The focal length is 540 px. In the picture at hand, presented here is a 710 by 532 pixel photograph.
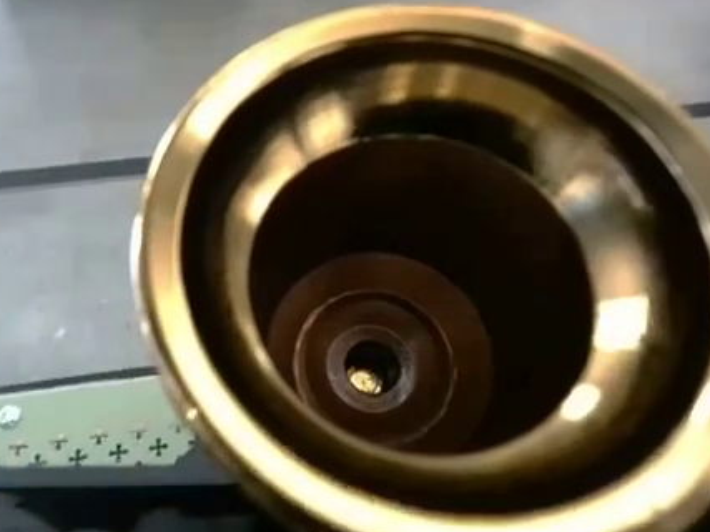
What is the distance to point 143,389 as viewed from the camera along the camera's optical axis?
0.223 m

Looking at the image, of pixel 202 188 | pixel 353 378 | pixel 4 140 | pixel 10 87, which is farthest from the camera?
pixel 10 87

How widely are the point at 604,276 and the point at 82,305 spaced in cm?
146.1

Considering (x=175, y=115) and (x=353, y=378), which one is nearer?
(x=353, y=378)

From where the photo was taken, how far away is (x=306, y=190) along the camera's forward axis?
83 millimetres

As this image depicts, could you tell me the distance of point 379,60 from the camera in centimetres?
7.5

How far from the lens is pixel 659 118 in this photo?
71 mm

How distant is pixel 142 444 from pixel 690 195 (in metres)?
0.207

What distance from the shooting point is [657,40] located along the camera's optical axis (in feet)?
7.460

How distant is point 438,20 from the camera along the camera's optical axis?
0.244 feet

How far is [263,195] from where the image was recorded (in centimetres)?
7.5

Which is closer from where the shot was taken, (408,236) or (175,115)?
(408,236)

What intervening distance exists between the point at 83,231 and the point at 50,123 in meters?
0.498

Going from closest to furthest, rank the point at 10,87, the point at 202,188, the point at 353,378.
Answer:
1. the point at 202,188
2. the point at 353,378
3. the point at 10,87

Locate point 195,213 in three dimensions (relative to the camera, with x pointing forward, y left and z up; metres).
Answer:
(0.059, 0.018, 0.006)

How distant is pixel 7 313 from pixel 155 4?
4.750 ft

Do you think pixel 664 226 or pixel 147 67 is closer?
pixel 664 226

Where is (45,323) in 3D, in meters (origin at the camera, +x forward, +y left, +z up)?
(1.288, 0.784, -0.146)

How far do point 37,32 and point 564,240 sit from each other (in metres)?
2.423

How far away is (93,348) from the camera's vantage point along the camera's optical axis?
4.160ft

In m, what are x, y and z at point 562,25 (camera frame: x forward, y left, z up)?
(2.277, -0.828, 0.969)

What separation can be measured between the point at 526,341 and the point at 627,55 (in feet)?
8.143

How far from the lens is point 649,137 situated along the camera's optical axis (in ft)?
0.233
